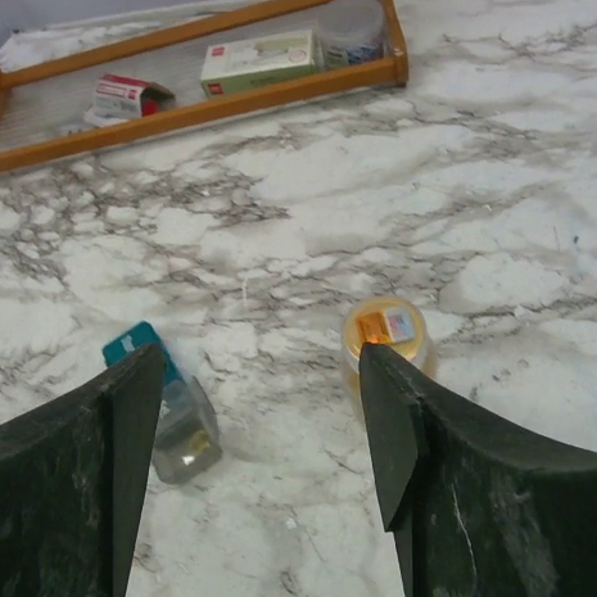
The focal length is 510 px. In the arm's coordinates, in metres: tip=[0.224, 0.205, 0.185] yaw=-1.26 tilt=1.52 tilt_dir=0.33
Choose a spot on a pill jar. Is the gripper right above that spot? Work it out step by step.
Pill jar: at (352, 19)
Where the gripper would land: (351, 499)
Error right in the image ≈ 0.048 m
Error up in the image ≈ 0.396 m
Image right, in the arm's axes = (cos(yaw), sin(yaw)) = (cos(-1.26), sin(-1.26)) = (0.306, -0.952)
Image up, in the arm's axes = (-sin(yaw), cos(yaw)) = (0.952, 0.306)
Move = error right × image right + error up × image up = 0.048 × (0.306, -0.952) + 0.396 × (0.952, 0.306) = (0.392, 0.075) m
New position = tip + move = (0.224, 0.205) + (0.392, 0.075) = (0.616, 0.280) m
Distance to move = √(0.392² + 0.075²) = 0.399 m
Lined up (within 0.02 m)? 0.399 ≥ 0.02, so no
